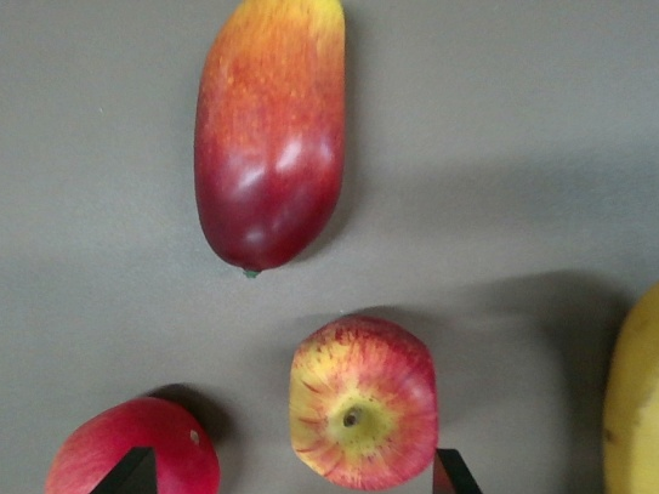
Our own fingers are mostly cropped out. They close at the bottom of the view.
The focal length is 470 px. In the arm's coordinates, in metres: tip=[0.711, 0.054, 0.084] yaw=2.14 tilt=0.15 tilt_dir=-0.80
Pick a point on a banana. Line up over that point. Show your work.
Banana: at (655, 401)
Spot straight below the gripper: (307, 443)
Gap right in the picture: about 0.139 m
Gap up in the picture: about 0.013 m
Picture right, in the arm's axes = (cos(yaw), sin(yaw)) = (cos(2.14), sin(2.14)) = (-0.539, 0.842)
Picture up, in the arm's axes = (-sin(yaw), cos(yaw)) = (-0.842, -0.539)
Move = gap right * picture right + gap up * picture up = 0.139 * (-0.539, 0.842) + 0.013 * (-0.842, -0.539) = (-0.086, 0.110) m
Target = tip + move = (0.711, 0.054) + (-0.086, 0.110) = (0.625, 0.164) m
Distance to move = sqrt((-0.086)^2 + 0.110^2) = 0.140 m
Lined up to begin with (within 0.02 m)? 0.140 >= 0.02, so no
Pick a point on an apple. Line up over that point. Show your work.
Apple: at (362, 409)
Spot straight below the gripper: (307, 443)
Gap right in the picture: about 0.021 m
Gap up in the picture: about 0.013 m
Picture right, in the arm's axes = (cos(yaw), sin(yaw)) = (cos(2.14), sin(2.14)) = (-0.539, 0.842)
Picture up, in the arm's axes = (-sin(yaw), cos(yaw)) = (-0.842, -0.539)
Move = gap right * picture right + gap up * picture up = 0.021 * (-0.539, 0.842) + 0.013 * (-0.842, -0.539) = (-0.022, 0.011) m
Target = tip + move = (0.711, 0.054) + (-0.022, 0.011) = (0.689, 0.065) m
Distance to move = sqrt((-0.022)^2 + 0.011^2) = 0.025 m
Lined up to begin with (within 0.02 m)? 0.025 >= 0.02, so no
